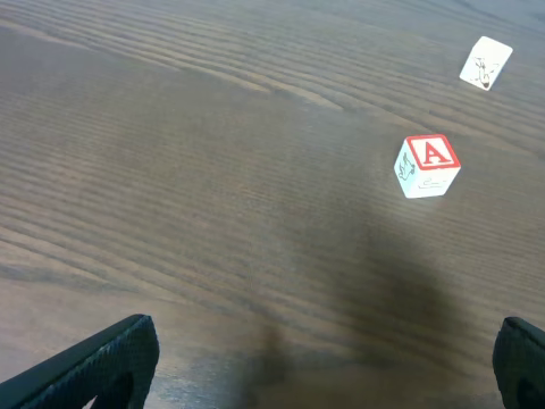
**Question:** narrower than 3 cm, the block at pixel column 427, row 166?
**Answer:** No.

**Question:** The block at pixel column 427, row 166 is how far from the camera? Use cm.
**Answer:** 23.1

